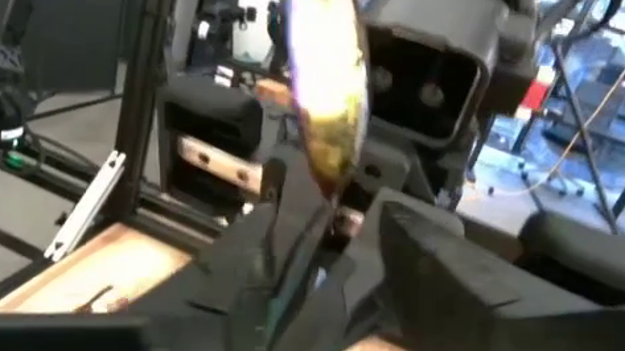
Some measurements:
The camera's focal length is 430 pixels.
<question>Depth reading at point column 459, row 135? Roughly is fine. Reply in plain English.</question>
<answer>161 mm or so.</answer>
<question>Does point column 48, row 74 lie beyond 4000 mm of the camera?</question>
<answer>no</answer>
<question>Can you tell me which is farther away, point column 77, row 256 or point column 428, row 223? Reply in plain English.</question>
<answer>Point column 77, row 256 is the more distant one.</answer>
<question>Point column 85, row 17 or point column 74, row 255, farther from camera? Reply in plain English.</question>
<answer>Point column 85, row 17 is further.</answer>
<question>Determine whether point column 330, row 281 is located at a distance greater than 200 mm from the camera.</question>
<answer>no</answer>
